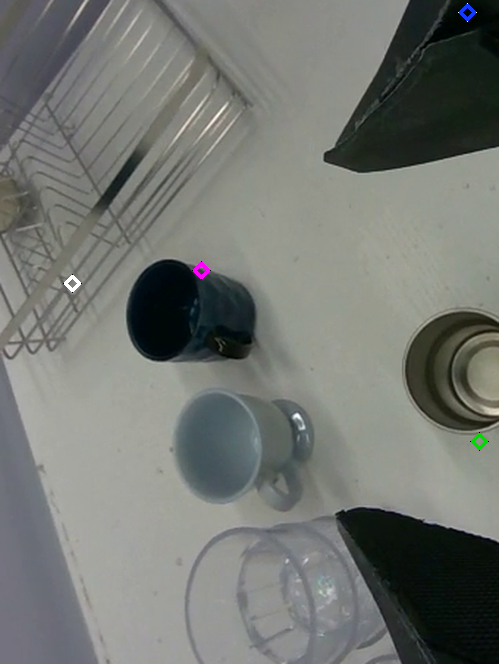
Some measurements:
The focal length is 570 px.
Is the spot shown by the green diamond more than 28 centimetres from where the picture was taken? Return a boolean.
True
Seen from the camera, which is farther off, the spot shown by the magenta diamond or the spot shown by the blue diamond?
spot shown by the magenta diamond
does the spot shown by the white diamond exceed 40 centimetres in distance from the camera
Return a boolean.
True
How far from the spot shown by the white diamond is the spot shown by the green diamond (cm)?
50.2
